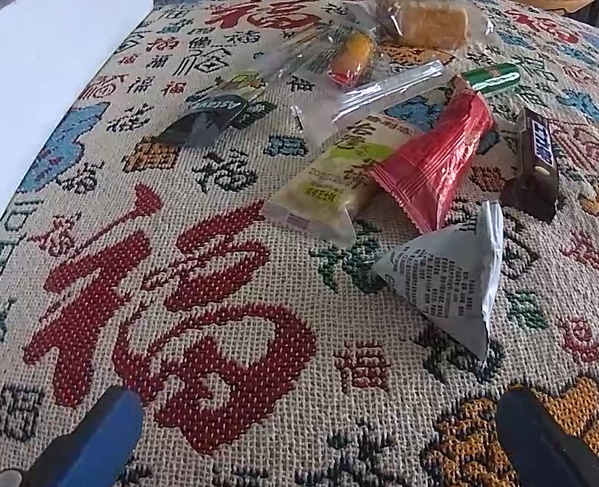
| measured depth of the spot at pixel (501,466) | 11.8 centimeters |
| measured depth of the spot at pixel (113,151) | 23.2 centimeters |
| measured depth of the spot at pixel (132,335) | 15.1 centimeters |
